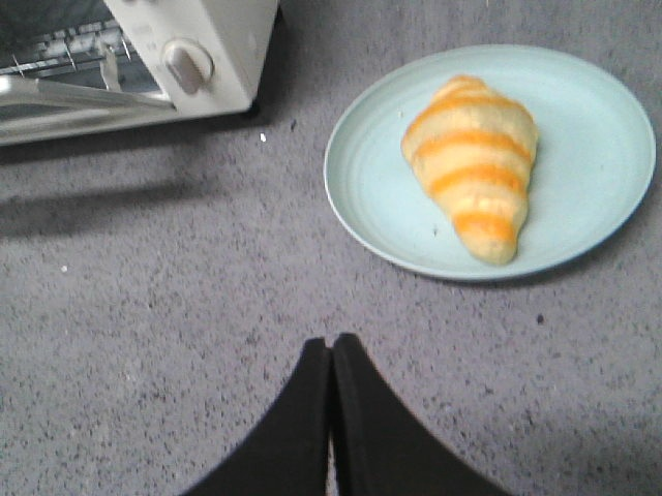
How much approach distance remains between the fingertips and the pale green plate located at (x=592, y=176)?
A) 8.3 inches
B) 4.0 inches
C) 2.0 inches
A)

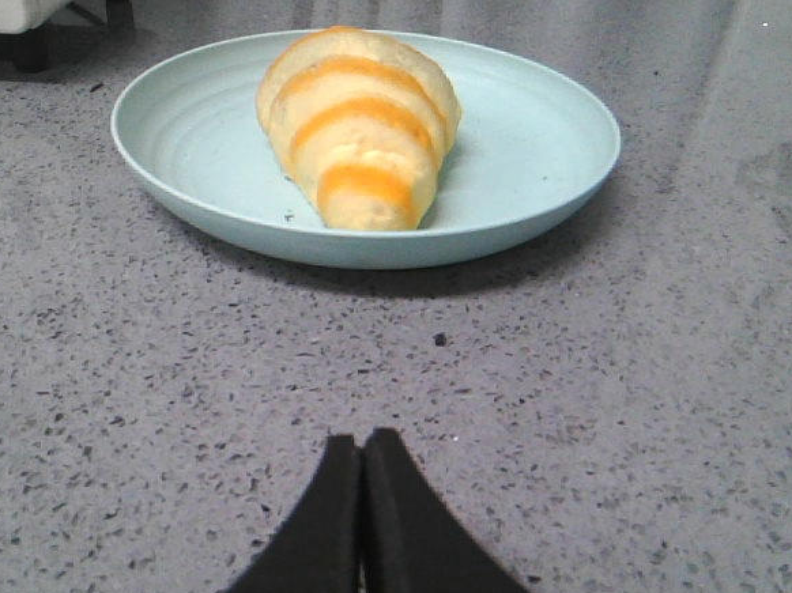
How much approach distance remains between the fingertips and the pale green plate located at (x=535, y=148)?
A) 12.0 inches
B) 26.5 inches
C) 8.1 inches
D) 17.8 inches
C)

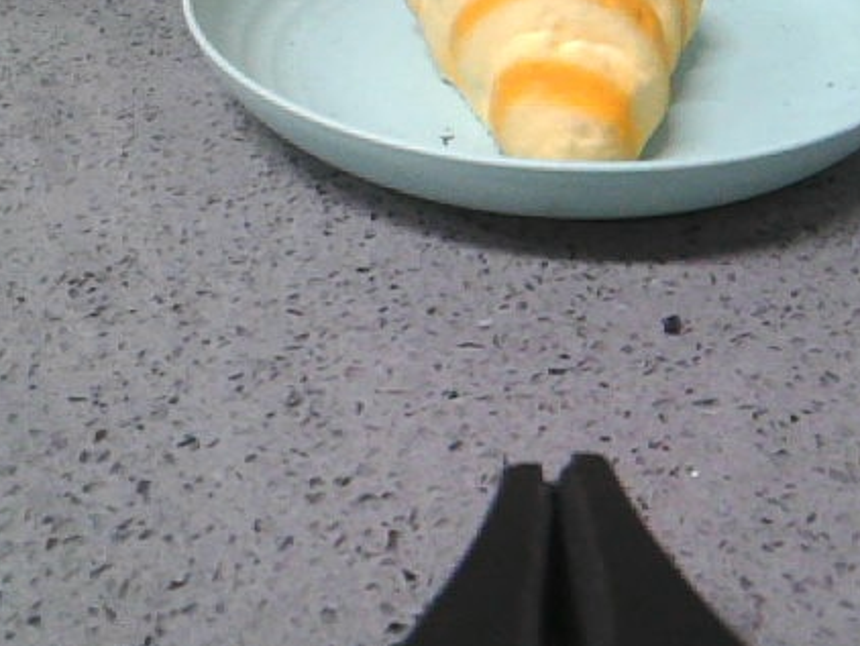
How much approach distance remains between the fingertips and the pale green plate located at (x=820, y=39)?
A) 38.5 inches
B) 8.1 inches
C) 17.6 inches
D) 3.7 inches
B)

